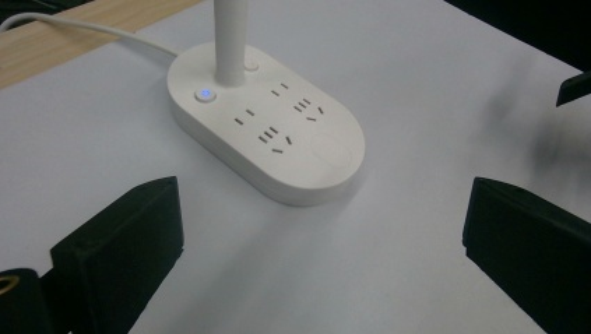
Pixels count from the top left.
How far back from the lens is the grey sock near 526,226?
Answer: I don't see any grey sock in this image.
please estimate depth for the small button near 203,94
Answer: The small button near 203,94 is at a depth of 236 mm.
